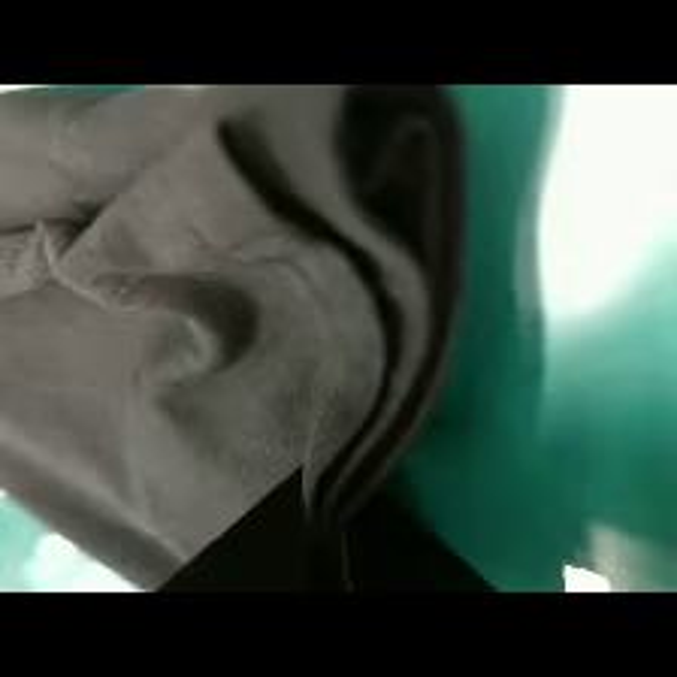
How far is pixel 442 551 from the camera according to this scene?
119 millimetres

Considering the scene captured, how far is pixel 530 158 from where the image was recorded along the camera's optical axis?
0.350 ft

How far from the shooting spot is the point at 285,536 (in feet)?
0.400

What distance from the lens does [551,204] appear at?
0.353ft

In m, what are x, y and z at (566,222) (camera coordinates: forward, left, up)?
(0.107, -0.042, 0.024)

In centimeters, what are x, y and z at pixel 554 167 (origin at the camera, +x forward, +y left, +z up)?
(10.5, -3.9, 3.2)

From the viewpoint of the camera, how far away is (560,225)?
10.8 cm

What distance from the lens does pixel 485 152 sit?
0.110 m

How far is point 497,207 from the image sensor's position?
0.369 ft

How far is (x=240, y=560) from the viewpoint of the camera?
11.1cm

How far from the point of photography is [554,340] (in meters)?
0.117

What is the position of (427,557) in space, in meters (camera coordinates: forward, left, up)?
(0.116, -0.022, -0.030)
